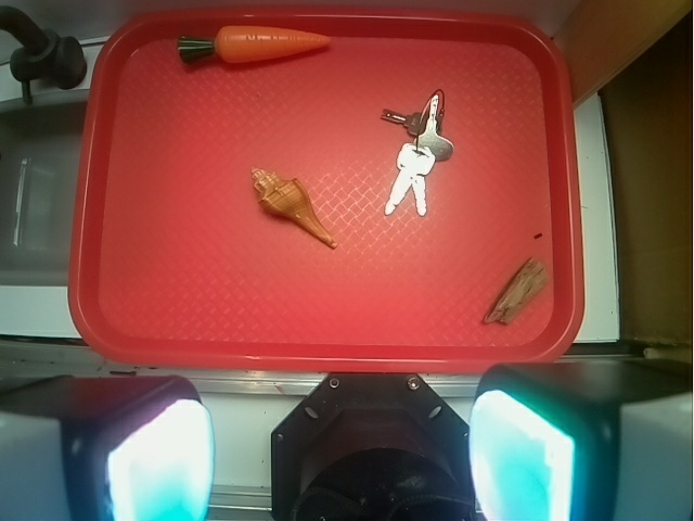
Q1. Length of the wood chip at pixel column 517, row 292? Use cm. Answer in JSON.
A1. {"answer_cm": 6.2}

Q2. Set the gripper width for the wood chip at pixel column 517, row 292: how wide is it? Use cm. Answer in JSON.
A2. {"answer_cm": 2.2}

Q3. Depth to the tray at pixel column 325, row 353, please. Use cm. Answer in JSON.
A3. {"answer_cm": 28.2}

